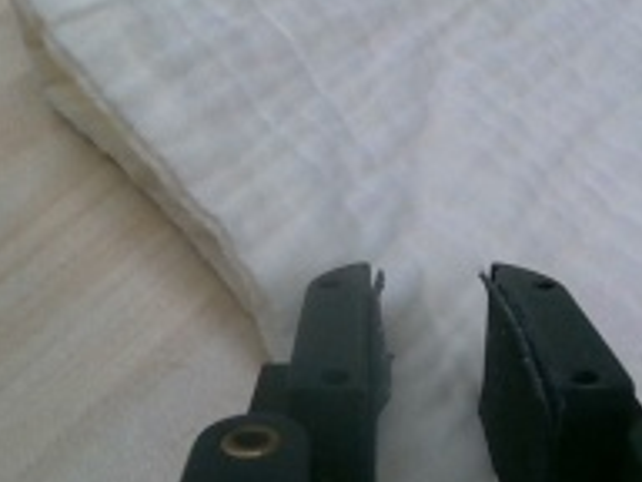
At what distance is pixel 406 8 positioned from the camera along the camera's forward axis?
5.89 inches

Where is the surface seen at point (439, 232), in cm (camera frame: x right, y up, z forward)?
(1.8, 0.1, 11.1)

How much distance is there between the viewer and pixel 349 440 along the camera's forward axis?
0.232 ft

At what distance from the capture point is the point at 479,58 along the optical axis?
0.147 meters

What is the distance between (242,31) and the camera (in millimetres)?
126

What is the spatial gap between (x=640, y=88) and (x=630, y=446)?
0.363ft

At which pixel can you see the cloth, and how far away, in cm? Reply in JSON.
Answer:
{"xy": [590, 98], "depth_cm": 14.8}

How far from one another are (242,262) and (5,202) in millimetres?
49

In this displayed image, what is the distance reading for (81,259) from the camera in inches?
4.75

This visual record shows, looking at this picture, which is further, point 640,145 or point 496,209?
point 640,145

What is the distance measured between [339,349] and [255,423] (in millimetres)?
13

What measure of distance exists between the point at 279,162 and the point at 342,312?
3.2cm

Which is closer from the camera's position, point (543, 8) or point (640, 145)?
point (640, 145)

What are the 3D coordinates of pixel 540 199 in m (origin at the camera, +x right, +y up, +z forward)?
(0.037, 0.007, 0.122)

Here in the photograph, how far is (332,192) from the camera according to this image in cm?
10.9

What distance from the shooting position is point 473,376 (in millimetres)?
95

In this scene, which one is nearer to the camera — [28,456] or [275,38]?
[28,456]

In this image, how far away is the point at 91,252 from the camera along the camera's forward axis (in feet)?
0.400
